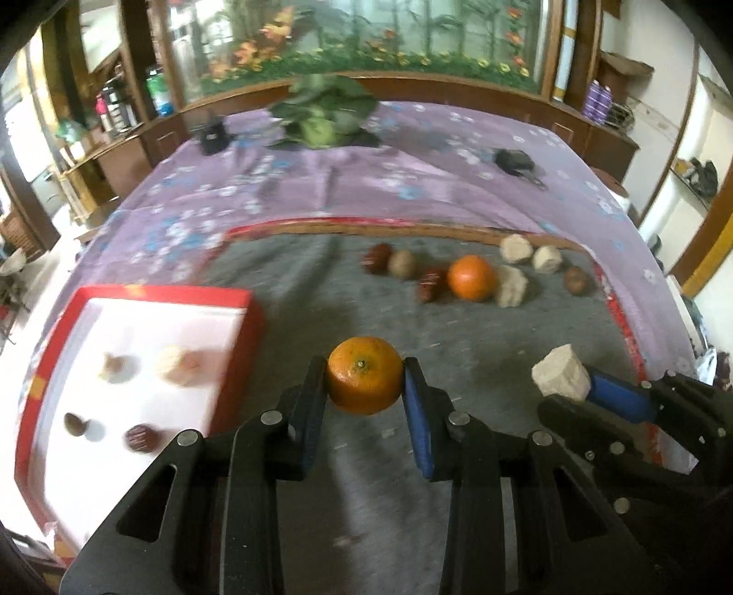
Q1. Pushing the red tray located at (256, 321) leftward: does that bring it nearer the image centre? Return JSON.
A1. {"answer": "no"}

Q2. Does the red tray located at (256, 321) come before or after the image centre in a right-to-left scan? Return JSON.
A2. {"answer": "after"}

